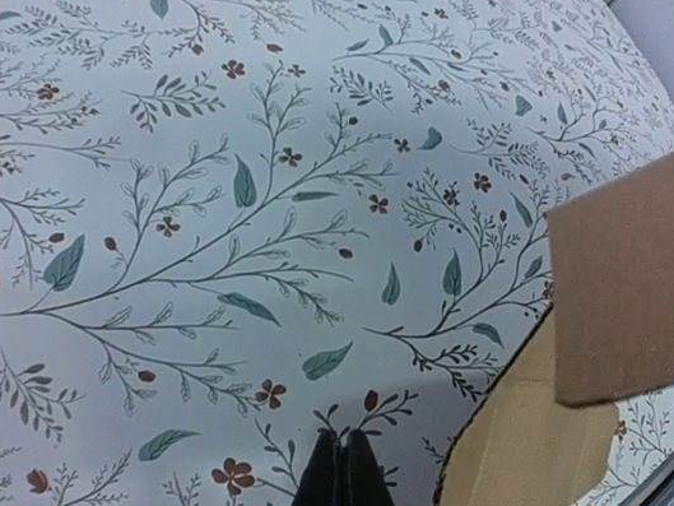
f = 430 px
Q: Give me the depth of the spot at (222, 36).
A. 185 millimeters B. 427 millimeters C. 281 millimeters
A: C
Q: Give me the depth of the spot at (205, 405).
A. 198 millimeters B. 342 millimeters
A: A
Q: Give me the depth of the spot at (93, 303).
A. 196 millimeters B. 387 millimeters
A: A
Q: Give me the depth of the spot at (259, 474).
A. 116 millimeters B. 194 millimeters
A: B
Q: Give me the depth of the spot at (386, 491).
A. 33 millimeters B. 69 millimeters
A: B
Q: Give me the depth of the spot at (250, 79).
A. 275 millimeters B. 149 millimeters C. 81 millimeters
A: A
